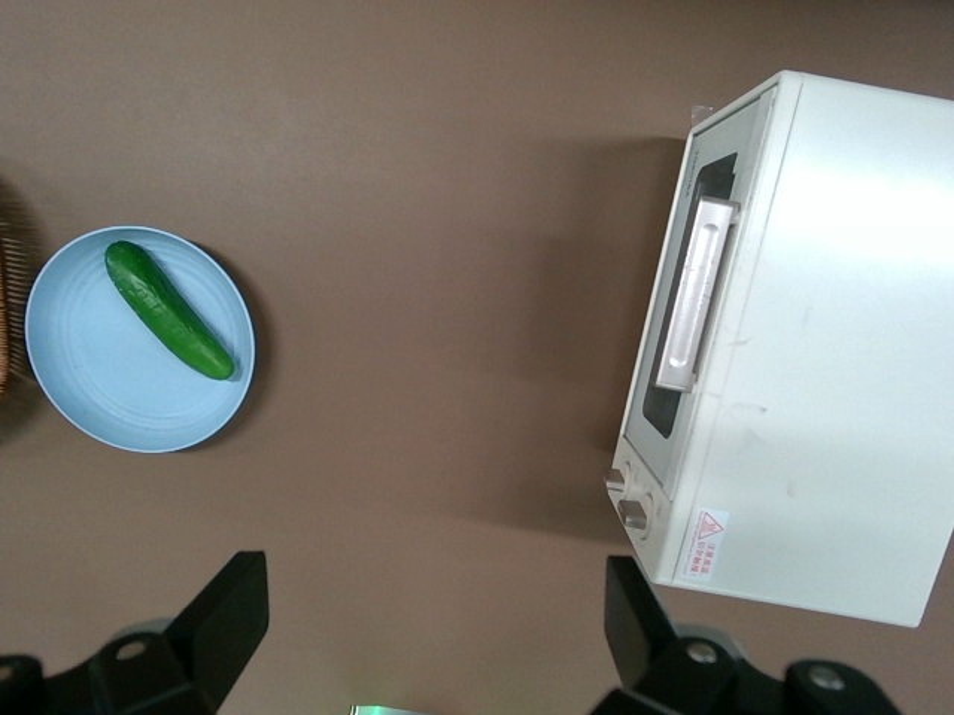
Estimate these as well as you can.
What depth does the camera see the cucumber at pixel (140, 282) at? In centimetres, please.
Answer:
The cucumber at pixel (140, 282) has a depth from the camera of 54.0 centimetres.
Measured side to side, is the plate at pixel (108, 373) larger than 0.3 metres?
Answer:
Nope
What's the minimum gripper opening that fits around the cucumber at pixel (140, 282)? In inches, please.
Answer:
The physical width of the cucumber at pixel (140, 282) comes out to 1.6 inches.
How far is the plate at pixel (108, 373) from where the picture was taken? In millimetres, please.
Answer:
The plate at pixel (108, 373) lies at roughly 588 millimetres from the camera.
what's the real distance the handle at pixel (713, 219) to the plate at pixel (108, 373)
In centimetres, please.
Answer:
Measured in 3D, the distance from the handle at pixel (713, 219) to the plate at pixel (108, 373) is 58.9 centimetres.
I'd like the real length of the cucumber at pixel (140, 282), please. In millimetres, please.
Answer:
The physical length of the cucumber at pixel (140, 282) comes to roughly 161 millimetres.
